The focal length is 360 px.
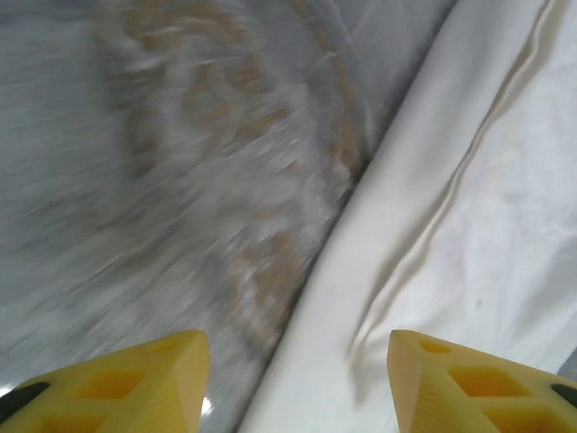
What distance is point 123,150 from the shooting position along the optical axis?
3.64 inches

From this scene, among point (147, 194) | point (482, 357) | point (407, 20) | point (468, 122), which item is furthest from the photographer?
point (468, 122)

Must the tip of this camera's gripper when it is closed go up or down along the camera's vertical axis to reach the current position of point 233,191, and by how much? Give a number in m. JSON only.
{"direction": "up", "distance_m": 0.043}

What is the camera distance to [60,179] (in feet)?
0.289

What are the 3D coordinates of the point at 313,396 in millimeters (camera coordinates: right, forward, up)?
(9, 154, -78)

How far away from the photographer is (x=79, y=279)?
97mm

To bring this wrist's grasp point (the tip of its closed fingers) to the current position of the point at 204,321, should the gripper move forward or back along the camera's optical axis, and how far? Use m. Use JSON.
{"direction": "forward", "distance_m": 0.026}

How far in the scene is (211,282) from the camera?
0.115m

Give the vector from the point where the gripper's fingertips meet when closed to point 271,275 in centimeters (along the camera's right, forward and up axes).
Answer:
(-0.9, 3.2, 1.4)

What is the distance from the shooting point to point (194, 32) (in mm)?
91

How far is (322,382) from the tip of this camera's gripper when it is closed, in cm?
7.2

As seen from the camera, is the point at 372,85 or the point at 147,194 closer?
the point at 147,194

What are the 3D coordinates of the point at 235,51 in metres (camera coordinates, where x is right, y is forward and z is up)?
(-0.016, 0.097, 0.046)

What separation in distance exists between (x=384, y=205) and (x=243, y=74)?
72mm

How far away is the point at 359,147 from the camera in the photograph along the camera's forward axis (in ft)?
0.411

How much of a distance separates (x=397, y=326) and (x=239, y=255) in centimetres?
9.0

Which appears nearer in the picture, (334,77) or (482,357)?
(482,357)

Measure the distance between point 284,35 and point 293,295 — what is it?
8.7 centimetres

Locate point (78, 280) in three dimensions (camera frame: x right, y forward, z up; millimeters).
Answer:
(-59, 97, -18)

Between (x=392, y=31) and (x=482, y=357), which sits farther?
(x=392, y=31)

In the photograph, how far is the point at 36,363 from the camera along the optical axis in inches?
3.88

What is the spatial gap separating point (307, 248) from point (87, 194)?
0.235 feet

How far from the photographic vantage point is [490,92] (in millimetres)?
146

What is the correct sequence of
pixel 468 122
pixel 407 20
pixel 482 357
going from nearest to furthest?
pixel 482 357 < pixel 407 20 < pixel 468 122

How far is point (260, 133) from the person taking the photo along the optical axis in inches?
4.23

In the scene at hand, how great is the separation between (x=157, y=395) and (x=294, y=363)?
88 millimetres

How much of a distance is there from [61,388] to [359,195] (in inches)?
4.05
